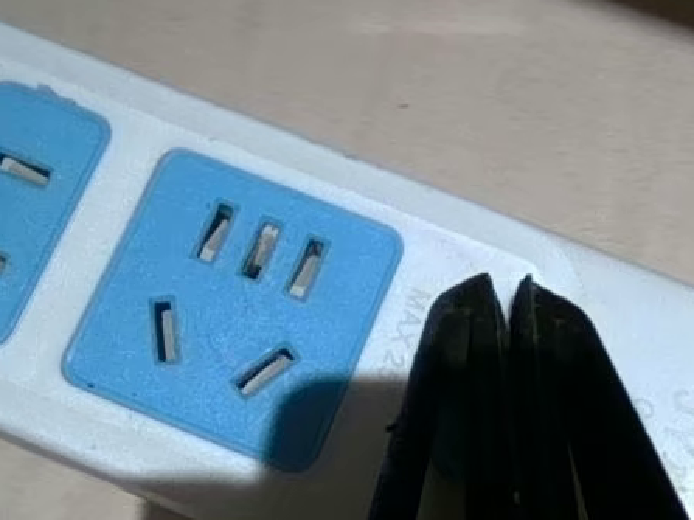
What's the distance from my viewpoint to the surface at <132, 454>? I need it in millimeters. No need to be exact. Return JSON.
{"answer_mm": 138}

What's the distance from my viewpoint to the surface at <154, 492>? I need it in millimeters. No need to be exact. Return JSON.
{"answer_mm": 138}

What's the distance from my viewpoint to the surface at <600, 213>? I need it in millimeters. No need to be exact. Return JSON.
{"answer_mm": 163}

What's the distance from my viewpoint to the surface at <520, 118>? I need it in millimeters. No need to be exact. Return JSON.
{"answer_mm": 170}

